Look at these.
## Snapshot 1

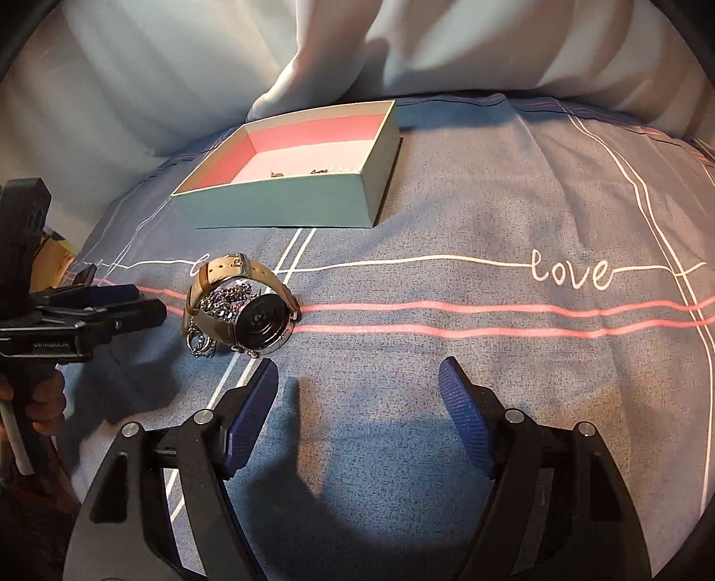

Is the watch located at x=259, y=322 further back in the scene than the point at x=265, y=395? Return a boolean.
true
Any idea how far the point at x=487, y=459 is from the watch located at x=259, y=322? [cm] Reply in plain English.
The distance is about 13.0 centimetres.
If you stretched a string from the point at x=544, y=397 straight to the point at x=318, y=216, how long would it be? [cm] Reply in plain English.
They're about 18.3 centimetres apart.
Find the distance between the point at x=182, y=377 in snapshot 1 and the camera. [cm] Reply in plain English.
The camera is 14.5 centimetres from the point at x=182, y=377 in snapshot 1.
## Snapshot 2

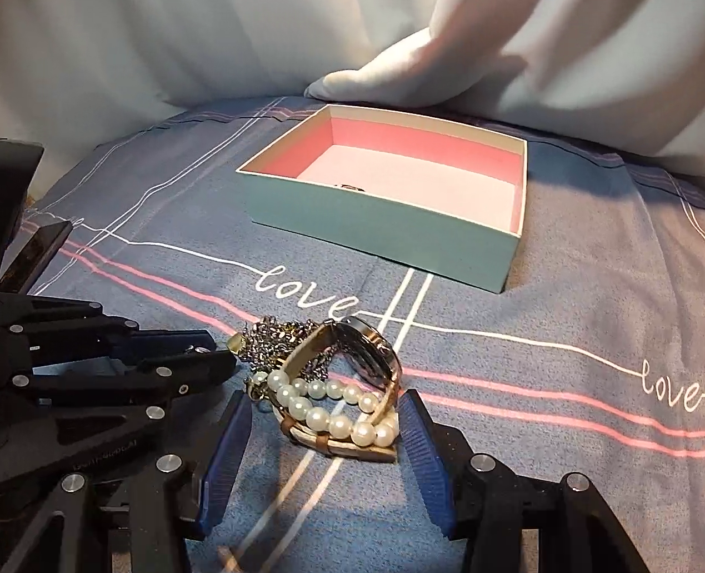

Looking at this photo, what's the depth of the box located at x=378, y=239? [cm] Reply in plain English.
Roughly 22.0 centimetres.
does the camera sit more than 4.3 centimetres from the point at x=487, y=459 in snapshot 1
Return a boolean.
true
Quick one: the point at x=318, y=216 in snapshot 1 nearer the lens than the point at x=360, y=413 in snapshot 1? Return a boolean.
false
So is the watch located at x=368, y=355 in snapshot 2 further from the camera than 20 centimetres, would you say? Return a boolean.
false
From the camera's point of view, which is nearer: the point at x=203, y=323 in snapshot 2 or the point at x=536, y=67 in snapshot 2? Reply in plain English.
The point at x=203, y=323 in snapshot 2 is closest.
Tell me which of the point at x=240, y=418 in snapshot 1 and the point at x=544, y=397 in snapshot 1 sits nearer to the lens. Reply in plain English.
Closer: the point at x=240, y=418 in snapshot 1
